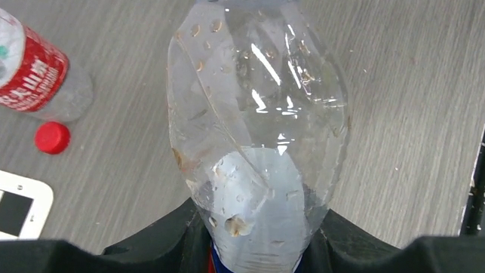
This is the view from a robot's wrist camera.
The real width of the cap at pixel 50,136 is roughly 3.3 centimeters.
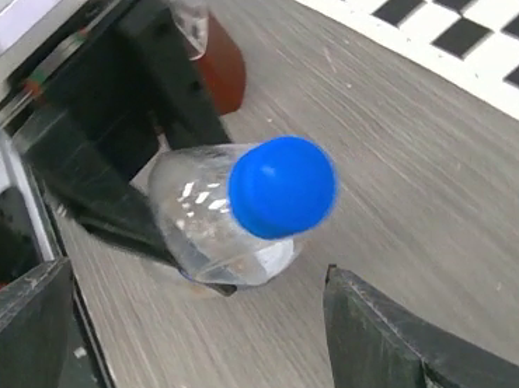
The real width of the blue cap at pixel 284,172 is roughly 3.2 centimeters.
